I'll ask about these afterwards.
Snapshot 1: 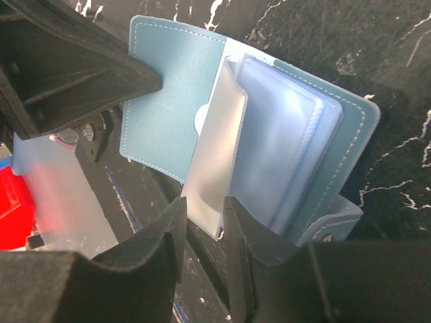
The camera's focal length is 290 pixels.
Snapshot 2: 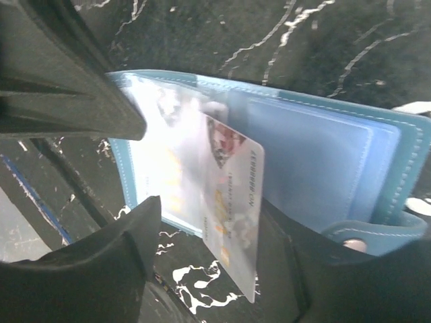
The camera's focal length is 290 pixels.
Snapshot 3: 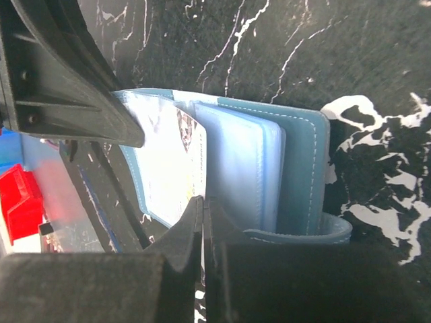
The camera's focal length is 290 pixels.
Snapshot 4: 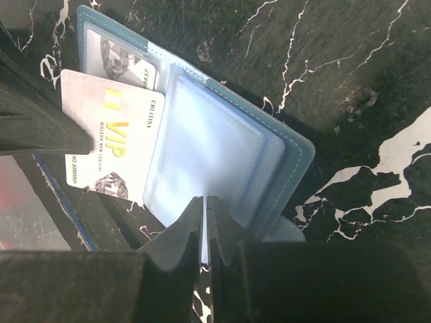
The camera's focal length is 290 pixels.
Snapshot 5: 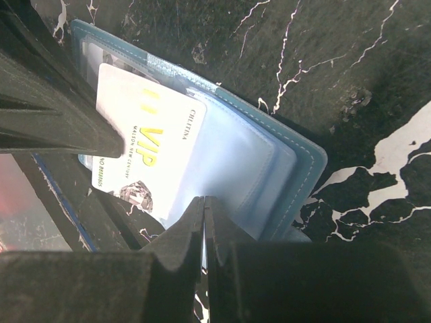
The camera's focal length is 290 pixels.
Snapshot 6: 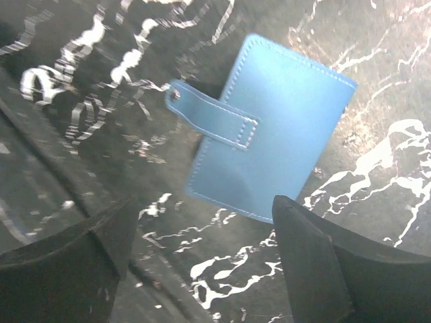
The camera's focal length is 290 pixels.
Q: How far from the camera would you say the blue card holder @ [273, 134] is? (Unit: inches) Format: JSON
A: {"estimate_in": 7.1}
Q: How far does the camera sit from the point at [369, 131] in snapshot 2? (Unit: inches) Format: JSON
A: {"estimate_in": 4.5}
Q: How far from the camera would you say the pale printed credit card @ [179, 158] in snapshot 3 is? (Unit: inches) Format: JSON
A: {"estimate_in": 6.5}
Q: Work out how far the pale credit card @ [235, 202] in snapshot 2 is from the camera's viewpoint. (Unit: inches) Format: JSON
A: {"estimate_in": 5.4}
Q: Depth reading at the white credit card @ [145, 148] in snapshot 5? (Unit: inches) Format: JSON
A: {"estimate_in": 6.2}
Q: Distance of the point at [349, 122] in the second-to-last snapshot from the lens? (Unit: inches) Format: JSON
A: {"estimate_in": 4.1}
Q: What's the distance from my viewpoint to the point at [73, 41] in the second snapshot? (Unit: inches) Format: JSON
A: {"estimate_in": 5.0}
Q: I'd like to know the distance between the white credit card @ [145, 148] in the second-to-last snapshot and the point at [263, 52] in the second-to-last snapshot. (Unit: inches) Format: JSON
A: {"estimate_in": 3.1}
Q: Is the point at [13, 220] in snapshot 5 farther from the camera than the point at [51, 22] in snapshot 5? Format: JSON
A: {"estimate": true}
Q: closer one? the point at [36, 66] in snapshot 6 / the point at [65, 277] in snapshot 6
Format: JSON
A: {"estimate": "point at [65, 277] in snapshot 6"}
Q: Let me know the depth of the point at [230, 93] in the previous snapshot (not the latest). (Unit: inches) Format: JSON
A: {"estimate_in": 5.2}
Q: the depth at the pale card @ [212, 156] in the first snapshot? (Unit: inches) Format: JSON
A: {"estimate_in": 6.1}
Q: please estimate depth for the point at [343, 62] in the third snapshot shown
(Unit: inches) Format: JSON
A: {"estimate_in": 3.9}
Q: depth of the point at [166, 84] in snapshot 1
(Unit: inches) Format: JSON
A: {"estimate_in": 7.4}
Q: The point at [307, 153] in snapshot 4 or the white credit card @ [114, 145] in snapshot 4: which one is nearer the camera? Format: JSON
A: {"estimate": "point at [307, 153] in snapshot 4"}
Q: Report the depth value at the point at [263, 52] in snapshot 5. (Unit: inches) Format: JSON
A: {"estimate_in": 4.6}
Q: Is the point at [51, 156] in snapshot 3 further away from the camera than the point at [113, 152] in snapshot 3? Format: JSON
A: {"estimate": true}
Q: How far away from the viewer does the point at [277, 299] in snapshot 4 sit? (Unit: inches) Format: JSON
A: {"estimate_in": 1.2}
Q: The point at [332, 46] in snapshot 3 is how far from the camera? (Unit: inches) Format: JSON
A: {"estimate_in": 3.9}
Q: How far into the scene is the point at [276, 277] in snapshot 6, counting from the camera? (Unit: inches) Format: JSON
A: {"estimate_in": 9.2}
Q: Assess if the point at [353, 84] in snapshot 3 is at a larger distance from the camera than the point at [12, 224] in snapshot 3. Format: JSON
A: {"estimate": false}
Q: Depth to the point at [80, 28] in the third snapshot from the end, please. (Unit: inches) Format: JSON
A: {"estimate_in": 6.7}
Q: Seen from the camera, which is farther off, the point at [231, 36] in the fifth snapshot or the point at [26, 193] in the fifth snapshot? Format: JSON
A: {"estimate": "point at [26, 193] in the fifth snapshot"}
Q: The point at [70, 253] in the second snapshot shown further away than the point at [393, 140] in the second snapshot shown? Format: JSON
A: {"estimate": false}
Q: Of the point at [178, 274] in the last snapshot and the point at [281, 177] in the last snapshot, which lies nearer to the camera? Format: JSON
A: {"estimate": "point at [281, 177] in the last snapshot"}
